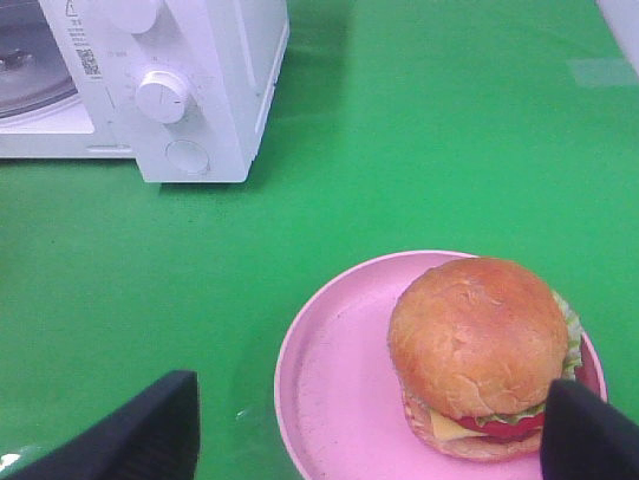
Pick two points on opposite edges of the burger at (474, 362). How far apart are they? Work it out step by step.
True size: about 11.9 cm
Endpoints: (430, 446), (524, 267)
Size in pixels = sqrt((524 - 430)^2 + (446 - 267)^2) = 202 px
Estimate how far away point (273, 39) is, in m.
0.623
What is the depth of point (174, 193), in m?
0.549
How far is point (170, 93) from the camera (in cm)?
44.8
